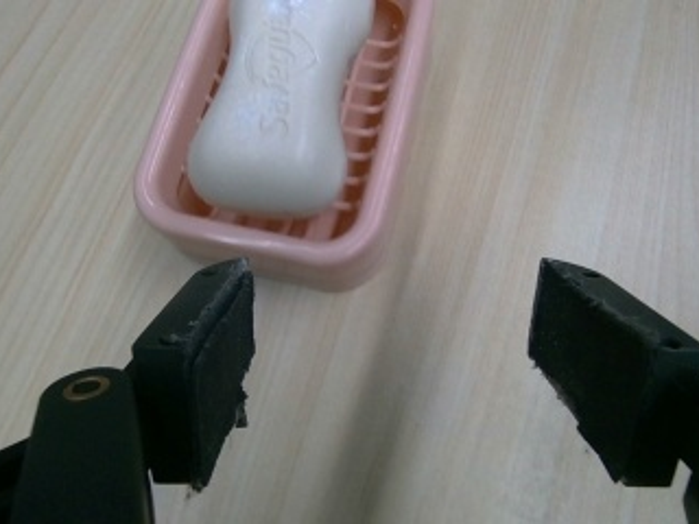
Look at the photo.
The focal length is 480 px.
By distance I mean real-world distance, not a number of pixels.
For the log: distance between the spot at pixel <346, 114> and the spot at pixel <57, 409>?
0.14 m
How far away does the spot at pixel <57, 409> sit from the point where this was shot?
0.06 m
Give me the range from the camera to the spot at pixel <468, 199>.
0.18 m
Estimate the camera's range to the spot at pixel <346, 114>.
0.18 m
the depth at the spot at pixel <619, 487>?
0.15 m
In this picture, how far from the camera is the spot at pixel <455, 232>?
0.18 m
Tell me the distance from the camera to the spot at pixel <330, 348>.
0.17 m
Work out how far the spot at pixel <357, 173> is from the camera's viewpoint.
0.17 m
